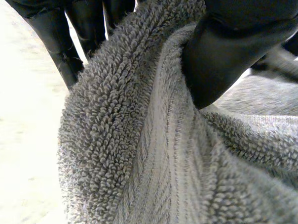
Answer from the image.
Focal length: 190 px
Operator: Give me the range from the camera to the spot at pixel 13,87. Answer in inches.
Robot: 18.9 inches
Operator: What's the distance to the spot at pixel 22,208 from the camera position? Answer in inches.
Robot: 18.5 inches
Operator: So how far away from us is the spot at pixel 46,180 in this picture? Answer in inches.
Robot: 19.8 inches
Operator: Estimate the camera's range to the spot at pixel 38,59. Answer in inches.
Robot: 20.1 inches
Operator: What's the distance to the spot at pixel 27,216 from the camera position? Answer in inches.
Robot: 18.7 inches
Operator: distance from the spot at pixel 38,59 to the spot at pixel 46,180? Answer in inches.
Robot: 12.6 inches
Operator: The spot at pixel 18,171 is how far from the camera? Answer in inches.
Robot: 18.6 inches
